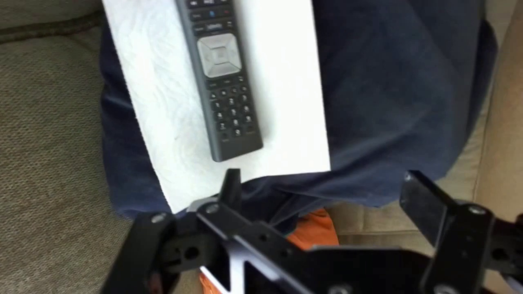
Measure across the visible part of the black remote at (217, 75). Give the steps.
Physical size ≈ 4.4 cm
Opposite edges: (196, 81), (246, 69)
Apparent size = √((246 - 196)² + (81 - 69)²) = 51 px
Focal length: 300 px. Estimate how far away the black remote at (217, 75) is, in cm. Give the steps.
Distance from the camera = focal length · physical size / apparent size = 300 · 4.4 / 51 = 25.9 cm
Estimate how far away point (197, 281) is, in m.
0.486
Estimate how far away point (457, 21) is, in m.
0.332
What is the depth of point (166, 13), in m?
0.237
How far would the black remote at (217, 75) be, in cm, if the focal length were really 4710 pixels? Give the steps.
Distance from the camera = focal length · physical size / apparent size = 4710 · 4.4 / 51 = 406.4 cm
